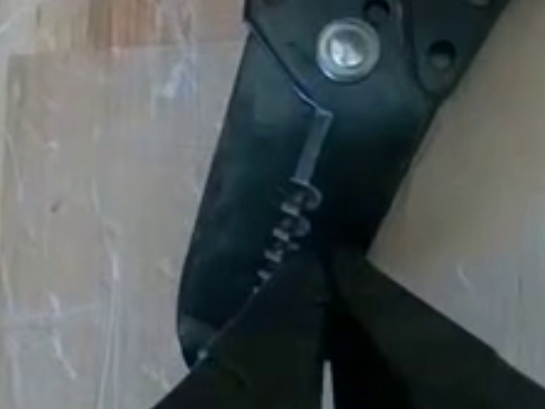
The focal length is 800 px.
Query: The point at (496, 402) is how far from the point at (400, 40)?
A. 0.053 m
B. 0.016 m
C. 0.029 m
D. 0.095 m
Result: A
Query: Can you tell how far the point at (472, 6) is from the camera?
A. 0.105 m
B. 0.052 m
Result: A
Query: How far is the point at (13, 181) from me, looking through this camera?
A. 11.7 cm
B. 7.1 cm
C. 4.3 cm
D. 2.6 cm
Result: A
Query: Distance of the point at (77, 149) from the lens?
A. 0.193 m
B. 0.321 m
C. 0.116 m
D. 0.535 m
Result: C
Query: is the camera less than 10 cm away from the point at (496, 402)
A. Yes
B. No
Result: A
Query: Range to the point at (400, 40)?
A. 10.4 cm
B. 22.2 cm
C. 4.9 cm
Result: A
